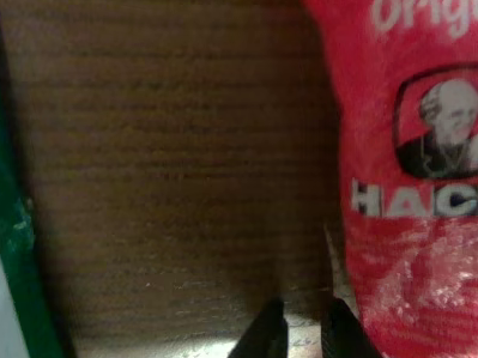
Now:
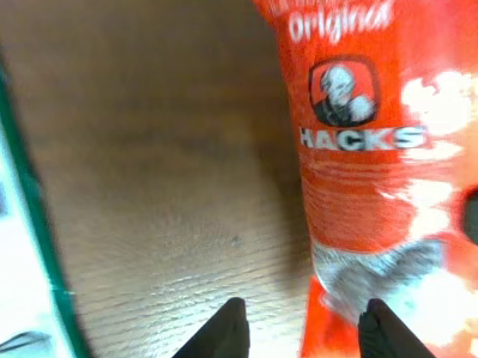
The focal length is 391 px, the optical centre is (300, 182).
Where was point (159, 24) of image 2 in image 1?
out of view
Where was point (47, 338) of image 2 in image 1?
out of view
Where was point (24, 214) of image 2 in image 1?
out of view
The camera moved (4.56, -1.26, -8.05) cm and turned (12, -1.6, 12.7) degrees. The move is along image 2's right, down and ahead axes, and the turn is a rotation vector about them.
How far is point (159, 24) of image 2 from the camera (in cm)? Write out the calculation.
Match in image 1: out of view, so can't triangulate
Depth: about 16.5 cm
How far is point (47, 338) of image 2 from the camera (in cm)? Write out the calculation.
Match in image 1: out of view, so can't triangulate
Depth: about 14.3 cm
